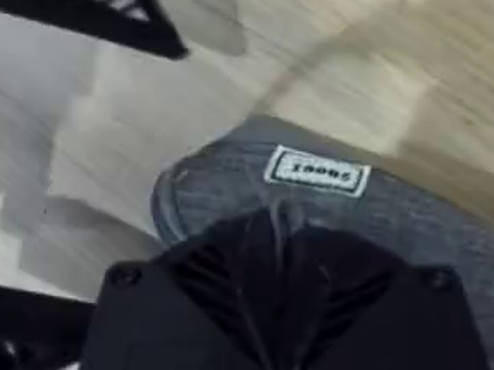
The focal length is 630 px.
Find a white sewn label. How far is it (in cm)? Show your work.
Pixel: (315, 171)
Edge pixels: (267, 162), (367, 180)
Size in the image = √((367 - 267)² + (180 - 162)²) = 102 px
True size ≈ 3.4 cm
Distance = focal length × true size / size in the image = 630 × 3.4 / 102 = 21.0 cm
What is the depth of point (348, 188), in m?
0.210
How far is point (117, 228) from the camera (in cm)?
30.5
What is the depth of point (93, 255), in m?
0.311
